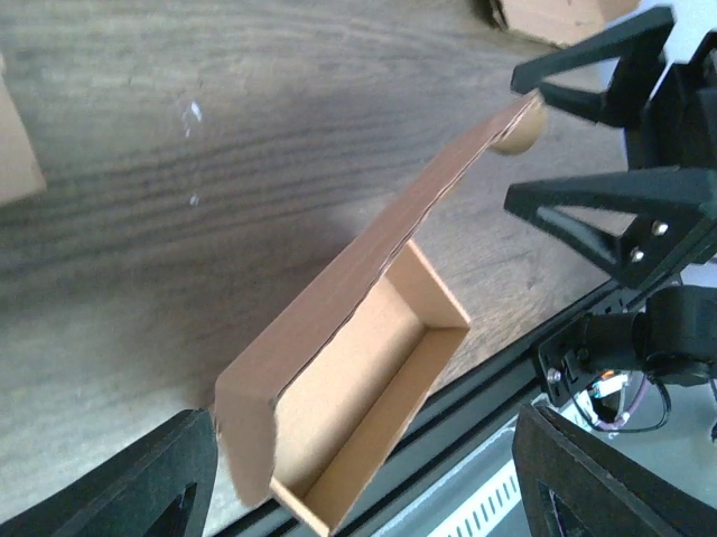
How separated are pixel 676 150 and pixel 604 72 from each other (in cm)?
54.2

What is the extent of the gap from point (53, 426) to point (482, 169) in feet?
1.368

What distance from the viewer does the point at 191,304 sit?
0.277 meters

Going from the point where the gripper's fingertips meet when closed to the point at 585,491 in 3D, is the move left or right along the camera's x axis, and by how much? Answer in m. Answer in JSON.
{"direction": "right", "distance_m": 0.033}

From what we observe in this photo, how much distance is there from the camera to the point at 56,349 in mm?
234

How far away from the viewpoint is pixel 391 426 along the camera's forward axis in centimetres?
30.5

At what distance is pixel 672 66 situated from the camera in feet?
0.751

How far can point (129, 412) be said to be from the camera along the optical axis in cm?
24.9

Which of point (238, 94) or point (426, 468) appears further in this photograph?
point (426, 468)

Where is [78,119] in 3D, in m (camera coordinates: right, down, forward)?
(-0.169, -0.091, 0.258)

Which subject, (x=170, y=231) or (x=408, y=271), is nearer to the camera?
(x=170, y=231)

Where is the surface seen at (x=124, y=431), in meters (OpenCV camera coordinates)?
(-0.135, 0.090, 0.246)

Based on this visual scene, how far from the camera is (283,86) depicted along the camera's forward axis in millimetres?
341

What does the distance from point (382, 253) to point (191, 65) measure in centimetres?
23.8

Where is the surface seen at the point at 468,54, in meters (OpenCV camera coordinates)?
(0.116, -0.240, 0.480)

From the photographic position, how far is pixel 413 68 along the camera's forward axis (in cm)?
42.6

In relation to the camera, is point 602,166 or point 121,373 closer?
point 121,373

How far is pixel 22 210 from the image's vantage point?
0.236 m

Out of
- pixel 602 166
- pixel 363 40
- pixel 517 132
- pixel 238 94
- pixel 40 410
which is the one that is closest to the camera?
pixel 517 132

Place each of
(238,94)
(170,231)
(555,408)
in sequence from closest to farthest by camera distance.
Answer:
(170,231) → (238,94) → (555,408)

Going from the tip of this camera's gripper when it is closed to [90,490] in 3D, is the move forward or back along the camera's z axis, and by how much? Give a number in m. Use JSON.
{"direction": "back", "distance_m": 0.036}

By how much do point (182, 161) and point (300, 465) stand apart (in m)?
0.220

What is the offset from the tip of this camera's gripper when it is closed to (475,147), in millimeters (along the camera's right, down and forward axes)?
(47, -88, 92)

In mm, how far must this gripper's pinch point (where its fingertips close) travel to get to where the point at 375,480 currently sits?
264

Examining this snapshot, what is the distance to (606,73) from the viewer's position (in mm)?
657

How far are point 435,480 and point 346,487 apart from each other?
110mm

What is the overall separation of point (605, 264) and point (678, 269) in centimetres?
3.0
